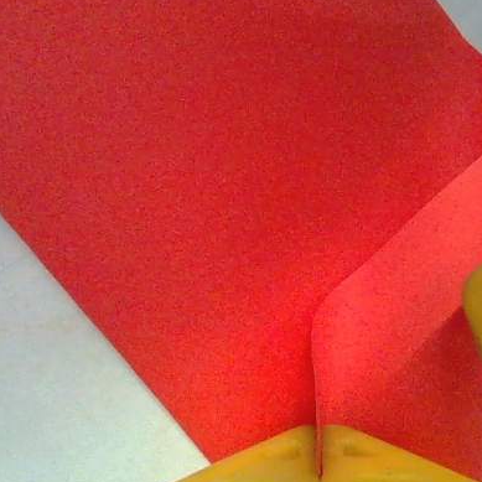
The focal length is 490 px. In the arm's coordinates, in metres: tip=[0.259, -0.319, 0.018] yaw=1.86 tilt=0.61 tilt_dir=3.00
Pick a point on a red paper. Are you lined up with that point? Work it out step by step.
Red paper: at (252, 162)
Going straight down, the gripper lands at: (319, 449)
Error right in the image ~ -0.014 m
Error up in the image ~ 0.056 m
Image right, in the arm's axes = (cos(yaw), sin(yaw)) = (cos(1.86), sin(1.86)) = (-0.285, 0.958)
Image up, in the arm's axes = (-sin(yaw), cos(yaw)) = (-0.958, -0.285)
Move = error right * image right + error up * image up = -0.014 * (-0.285, 0.958) + 0.056 * (-0.958, -0.285) = (-0.050, -0.029) m
Goal = tip + move = (0.259, -0.319) + (-0.050, -0.029) = (0.209, -0.348) m
Distance to move = sqrt((-0.050)**2 + (-0.029)**2) = 0.058 m
Lined up (within 0.02 m)? 0.058 >= 0.02, so no
